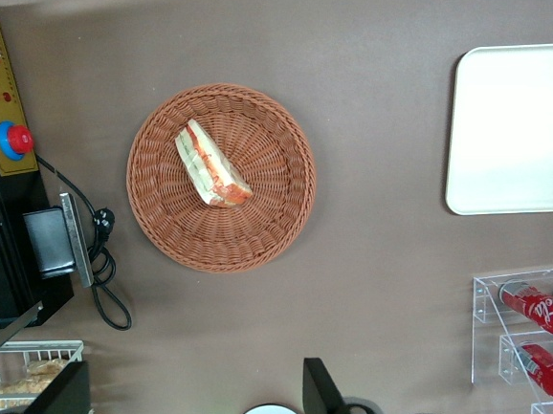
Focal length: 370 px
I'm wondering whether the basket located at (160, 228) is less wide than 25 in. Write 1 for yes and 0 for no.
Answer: 1
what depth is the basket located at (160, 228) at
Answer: Estimated at 603 mm.
